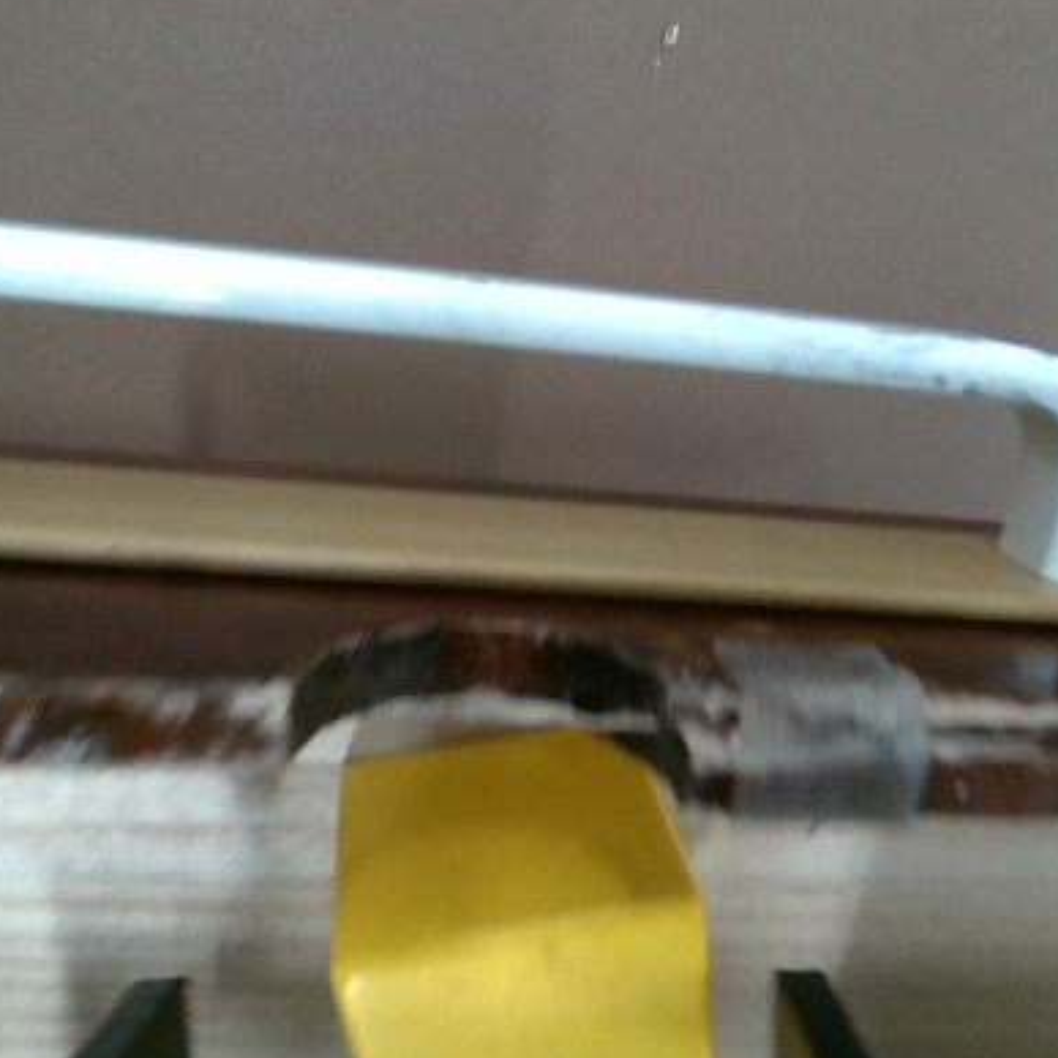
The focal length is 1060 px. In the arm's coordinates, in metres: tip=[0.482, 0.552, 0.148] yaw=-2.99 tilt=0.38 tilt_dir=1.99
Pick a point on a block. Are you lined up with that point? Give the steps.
Block: pixel (527, 950)
Where the gripper would land: (485, 999)
Error right in the picture ≈ 0.005 m
Error up in the picture ≈ 0.029 m
Picture right, in the arm's axes = (cos(yaw), sin(yaw)) = (cos(-2.99), sin(-2.99)) = (-0.989, -0.151)
Picture up, in the arm's axes = (-sin(yaw), cos(yaw)) = (0.151, -0.989)
Move = error right * picture right + error up * picture up = 0.005 * (-0.989, -0.151) + 0.029 * (0.151, -0.989) = (-0.001, -0.029) m
Target = tip + move = (0.482, 0.552) + (-0.001, -0.029) = (0.481, 0.523) m
Distance to move = sqrt((-0.001)^2 + (-0.029)^2) = 0.029 m
Lined up (within 0.02 m)? 0.029 >= 0.02, so no
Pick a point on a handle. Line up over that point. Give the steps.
Handle: pixel (440, 298)
Where the gripper would land: (485, 999)
Error right in the picture ≈ -0.001 m
Error up in the picture ≈ 0.106 m
Picture right, in the arm's axes = (cos(yaw), sin(yaw)) = (cos(-2.99), sin(-2.99)) = (-0.989, -0.151)
Picture up, in the arm's axes = (-sin(yaw), cos(yaw)) = (0.151, -0.989)
Move = error right * picture right + error up * picture up = -0.001 * (-0.989, -0.151) + 0.106 * (0.151, -0.989) = (0.017, -0.105) m
Target = tip + move = (0.482, 0.552) + (0.017, -0.105) = (0.499, 0.447) m
Distance to move = sqrt(0.017^2 + (-0.105)^2) = 0.106 m
Lined up before moving (within 0.02 m)? 0.106 >= 0.02, so no
